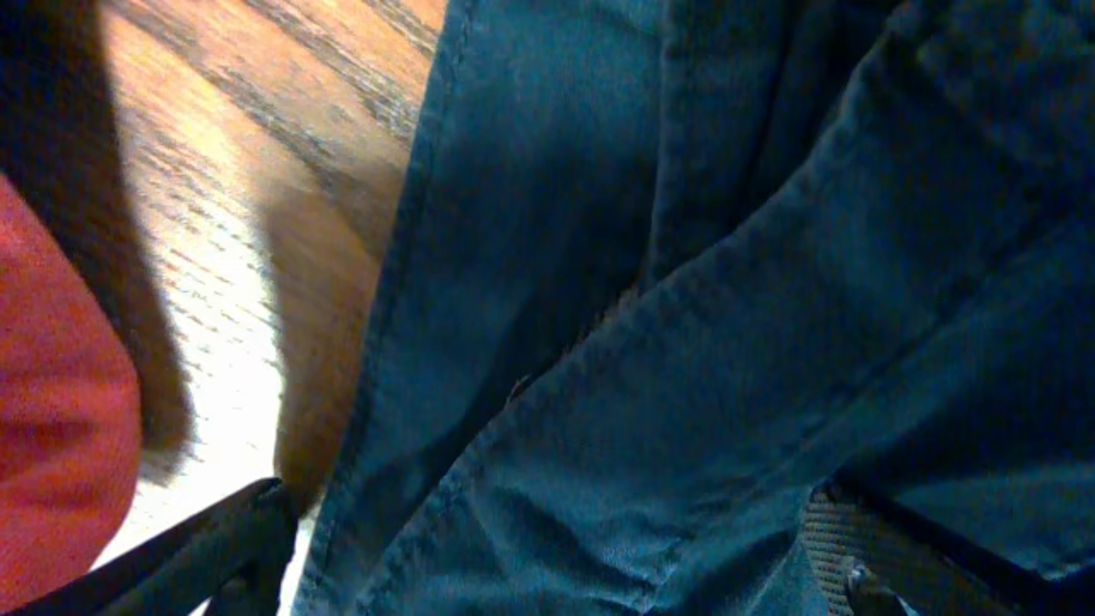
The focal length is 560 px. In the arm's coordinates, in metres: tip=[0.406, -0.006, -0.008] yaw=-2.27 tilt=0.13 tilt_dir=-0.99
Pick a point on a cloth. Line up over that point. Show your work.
Cloth: pixel (799, 168)
Where the gripper would land: (546, 505)
Error right in the image ≈ 0.035 m
Error up in the image ≈ 0.057 m
Image right, in the arm's axes = (cos(yaw), sin(yaw)) = (cos(-2.27), sin(-2.27)) = (-0.644, -0.765)
Image up, in the arm's axes = (-sin(yaw), cos(yaw)) = (0.765, -0.644)
Move = error right × image right + error up × image up = 0.035 × (-0.644, -0.765) + 0.057 × (0.765, -0.644) = (0.021, -0.063) m
Goal = tip + move = (0.406, -0.006) + (0.021, -0.063) = (0.427, -0.069) m
Distance to move = √(0.021² + (-0.063)²) = 0.066 m
Lined up already (within 0.02 m)? 0.066 ≥ 0.02, so no
